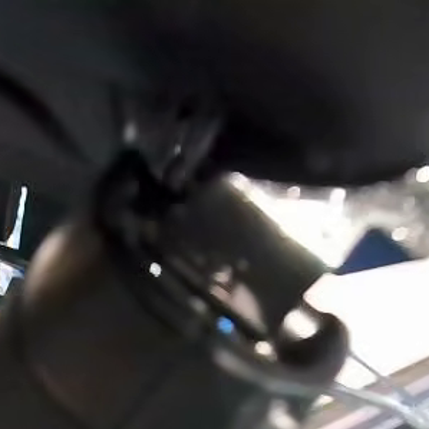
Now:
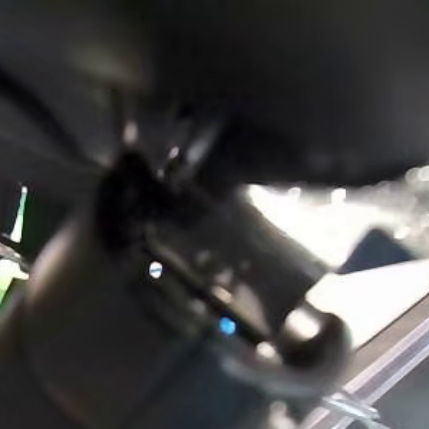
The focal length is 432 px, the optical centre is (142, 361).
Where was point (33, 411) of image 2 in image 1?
on the gripper
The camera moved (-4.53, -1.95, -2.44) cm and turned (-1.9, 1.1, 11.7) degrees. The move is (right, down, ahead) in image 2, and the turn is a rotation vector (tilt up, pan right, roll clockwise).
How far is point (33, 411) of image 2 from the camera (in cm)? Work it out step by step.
Match in image 1: it moves with the camera, so can't triangulate
Estimated depth ≈ 5.2 cm
